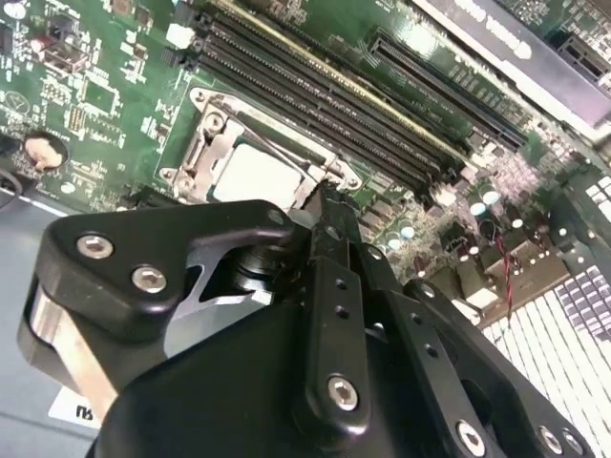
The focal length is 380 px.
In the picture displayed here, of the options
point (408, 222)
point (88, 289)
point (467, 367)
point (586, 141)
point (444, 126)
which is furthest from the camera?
point (408, 222)

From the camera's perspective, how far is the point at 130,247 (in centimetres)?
7.4

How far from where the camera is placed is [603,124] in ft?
0.366

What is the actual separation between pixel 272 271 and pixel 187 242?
1.30 inches

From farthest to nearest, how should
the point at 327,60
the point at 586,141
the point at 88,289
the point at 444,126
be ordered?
1. the point at 444,126
2. the point at 327,60
3. the point at 586,141
4. the point at 88,289

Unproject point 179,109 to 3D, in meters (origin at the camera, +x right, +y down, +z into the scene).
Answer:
(-0.064, -0.061, 0.196)

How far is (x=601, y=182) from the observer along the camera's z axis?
0.184 meters

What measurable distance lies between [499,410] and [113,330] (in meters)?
0.083

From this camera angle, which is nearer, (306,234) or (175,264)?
(175,264)

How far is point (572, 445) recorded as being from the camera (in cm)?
7.6

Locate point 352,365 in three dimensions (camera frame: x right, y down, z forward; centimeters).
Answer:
(0.9, 2.5, 6.9)

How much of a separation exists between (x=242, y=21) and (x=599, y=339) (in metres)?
0.219

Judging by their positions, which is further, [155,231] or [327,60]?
[327,60]

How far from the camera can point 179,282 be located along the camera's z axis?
7.2 cm

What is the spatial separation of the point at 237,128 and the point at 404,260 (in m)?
0.138

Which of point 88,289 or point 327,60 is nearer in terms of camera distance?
point 88,289

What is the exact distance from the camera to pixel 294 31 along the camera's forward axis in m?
0.165

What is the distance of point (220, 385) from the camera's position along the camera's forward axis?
62 mm

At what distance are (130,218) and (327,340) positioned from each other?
0.048m

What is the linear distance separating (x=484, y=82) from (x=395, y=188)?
0.070 meters

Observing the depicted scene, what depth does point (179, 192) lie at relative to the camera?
229mm

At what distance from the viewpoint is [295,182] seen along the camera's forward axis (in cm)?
21.1

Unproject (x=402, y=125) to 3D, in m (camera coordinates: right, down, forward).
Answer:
(0.050, -0.051, 0.190)
